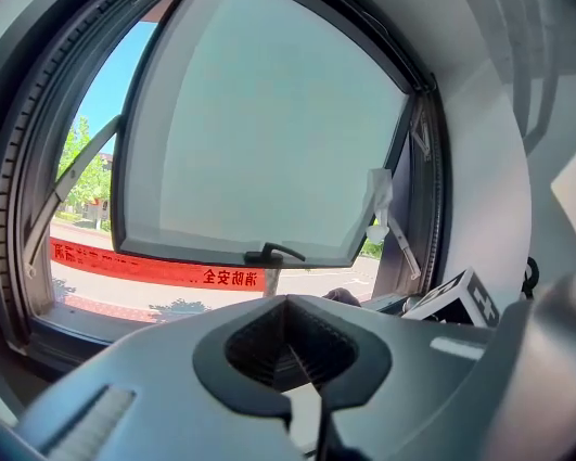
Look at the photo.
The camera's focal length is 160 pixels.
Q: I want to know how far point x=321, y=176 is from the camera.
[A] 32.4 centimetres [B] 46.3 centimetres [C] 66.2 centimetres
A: B
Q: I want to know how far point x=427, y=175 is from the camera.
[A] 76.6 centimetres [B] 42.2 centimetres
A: B
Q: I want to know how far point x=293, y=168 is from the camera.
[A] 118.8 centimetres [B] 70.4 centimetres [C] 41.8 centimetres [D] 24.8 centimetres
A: C
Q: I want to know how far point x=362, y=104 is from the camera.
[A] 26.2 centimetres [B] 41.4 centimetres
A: B
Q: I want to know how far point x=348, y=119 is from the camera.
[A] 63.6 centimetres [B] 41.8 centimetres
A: B
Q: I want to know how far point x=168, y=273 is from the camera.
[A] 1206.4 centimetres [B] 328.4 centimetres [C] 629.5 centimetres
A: B
